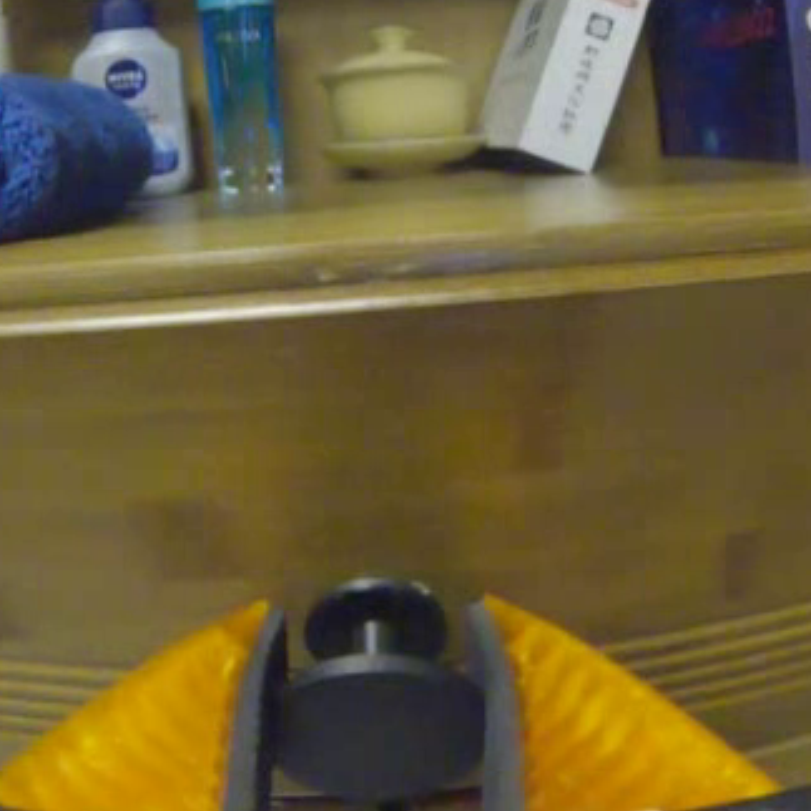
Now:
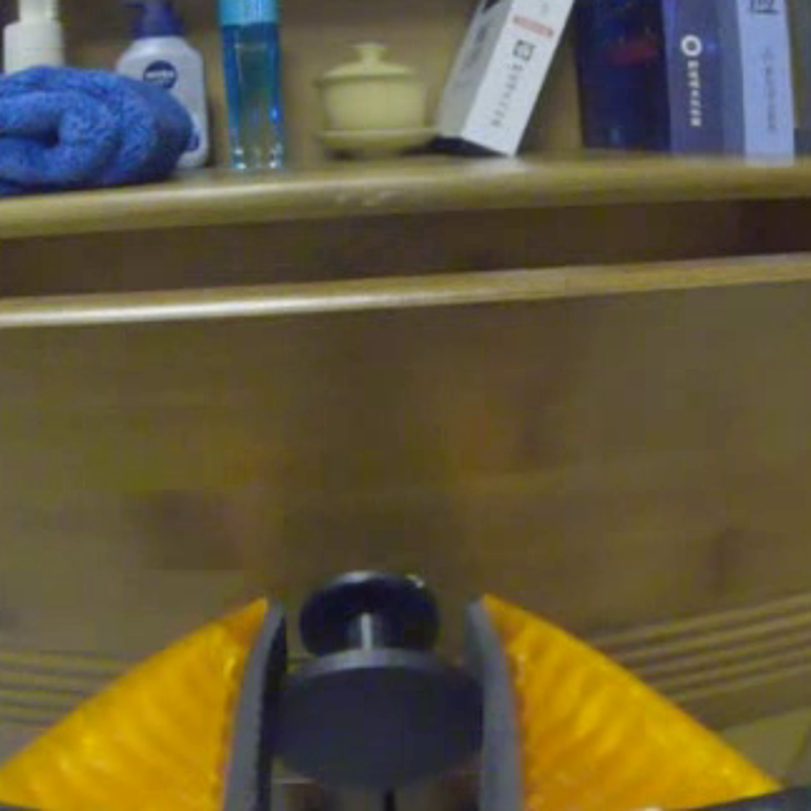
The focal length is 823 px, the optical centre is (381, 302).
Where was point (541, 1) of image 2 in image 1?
out of view
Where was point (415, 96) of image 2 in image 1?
[452, 94]
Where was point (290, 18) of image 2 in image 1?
[289, 0]
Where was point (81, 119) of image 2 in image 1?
out of view
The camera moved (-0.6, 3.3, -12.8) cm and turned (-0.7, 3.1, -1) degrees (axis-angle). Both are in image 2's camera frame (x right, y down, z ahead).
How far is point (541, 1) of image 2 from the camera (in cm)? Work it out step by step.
Same point in image 1: out of view, so can't triangulate
Estimated depth ≈ 43.8 cm
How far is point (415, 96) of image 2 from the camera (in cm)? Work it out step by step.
Same point in image 1: (452, 94)
Lens distortion: too large to triangulate
Estimated depth ≈ 52.0 cm
